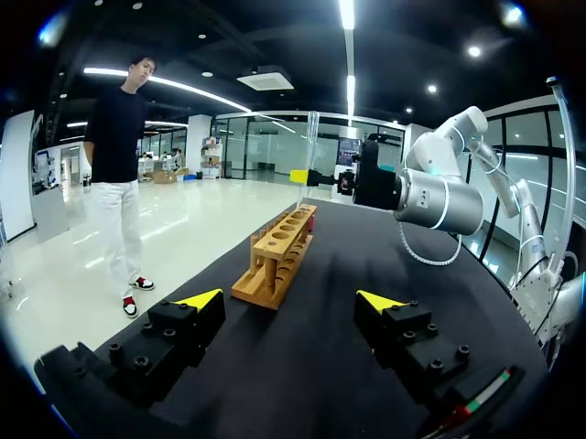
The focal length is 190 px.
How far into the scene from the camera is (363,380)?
138 mm

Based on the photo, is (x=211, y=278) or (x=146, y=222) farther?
(x=146, y=222)

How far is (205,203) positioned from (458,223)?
3940mm

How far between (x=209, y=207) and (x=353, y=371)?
3668 millimetres

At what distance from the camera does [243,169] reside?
18.075 ft

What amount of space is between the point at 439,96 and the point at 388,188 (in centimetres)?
376.8

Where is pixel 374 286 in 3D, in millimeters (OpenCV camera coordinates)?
(134, 110, 303)

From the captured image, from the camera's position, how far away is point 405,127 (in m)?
4.214

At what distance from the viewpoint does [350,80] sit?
2432mm

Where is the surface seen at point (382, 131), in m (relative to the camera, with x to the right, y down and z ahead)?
(2.427, -2.642, 4.702)

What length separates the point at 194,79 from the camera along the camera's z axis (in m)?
2.819

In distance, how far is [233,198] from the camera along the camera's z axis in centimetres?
395.6

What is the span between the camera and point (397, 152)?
4735 mm

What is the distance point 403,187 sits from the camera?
0.277 m

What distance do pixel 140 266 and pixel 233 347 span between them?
1.916 metres

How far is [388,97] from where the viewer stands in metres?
2.998

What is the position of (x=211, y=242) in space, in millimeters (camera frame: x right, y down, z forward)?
(-1005, 230, 2102)

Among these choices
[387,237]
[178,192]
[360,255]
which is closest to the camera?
[360,255]

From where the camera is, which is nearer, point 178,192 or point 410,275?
point 410,275

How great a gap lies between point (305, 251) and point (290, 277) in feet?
0.376

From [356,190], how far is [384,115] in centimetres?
508.9

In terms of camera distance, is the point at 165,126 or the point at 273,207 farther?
the point at 165,126

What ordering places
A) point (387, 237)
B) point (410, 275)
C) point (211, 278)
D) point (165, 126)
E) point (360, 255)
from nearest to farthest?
point (211, 278) → point (410, 275) → point (360, 255) → point (387, 237) → point (165, 126)
